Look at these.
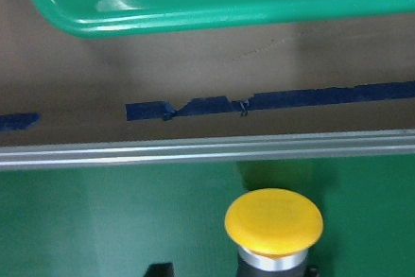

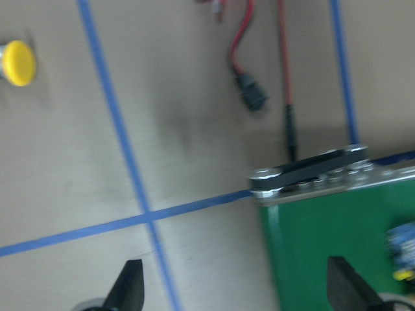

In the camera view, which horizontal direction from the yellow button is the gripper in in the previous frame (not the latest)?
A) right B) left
A
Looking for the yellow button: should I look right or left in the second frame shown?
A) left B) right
A
